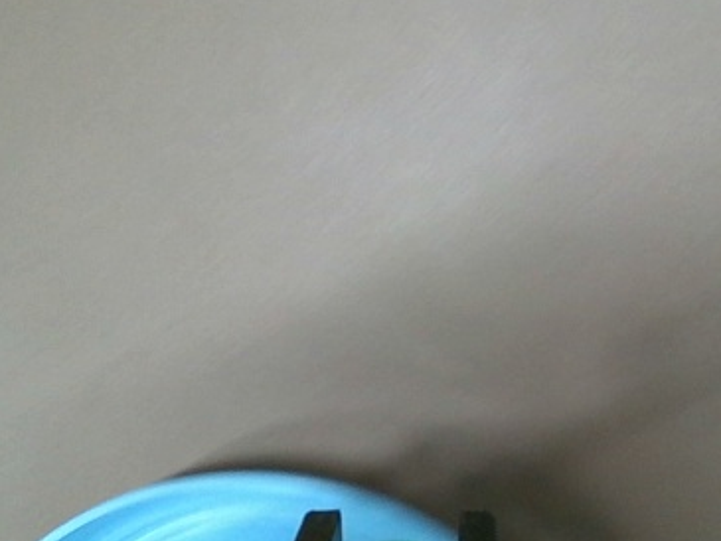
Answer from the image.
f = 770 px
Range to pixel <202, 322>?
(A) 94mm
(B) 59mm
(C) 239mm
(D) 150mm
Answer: C
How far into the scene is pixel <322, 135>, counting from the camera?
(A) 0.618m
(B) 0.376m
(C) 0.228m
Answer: C
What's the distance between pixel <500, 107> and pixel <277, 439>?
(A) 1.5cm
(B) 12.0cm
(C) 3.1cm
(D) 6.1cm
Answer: B
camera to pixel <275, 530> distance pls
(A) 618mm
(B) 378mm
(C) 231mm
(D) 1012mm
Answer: C
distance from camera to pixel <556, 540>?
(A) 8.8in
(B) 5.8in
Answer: A
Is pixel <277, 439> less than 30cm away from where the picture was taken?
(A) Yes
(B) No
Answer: A
